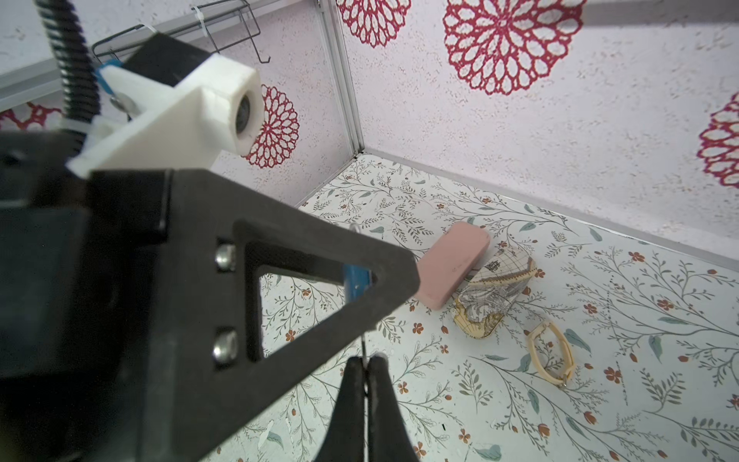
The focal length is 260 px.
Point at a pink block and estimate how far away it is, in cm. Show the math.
Position in the image: (452, 255)
Opposite edges: (430, 248), (465, 275)
Size in the image = sqrt((465 - 430)**2 + (275 - 248)**2) = 44 px
Actual size ~ 7.0 cm
Depth = focal length * actual size / size in the image = 260 * 7.0 / 44 = 41.4 cm
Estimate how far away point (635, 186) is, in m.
0.429
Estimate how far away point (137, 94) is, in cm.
9.5
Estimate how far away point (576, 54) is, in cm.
38.2
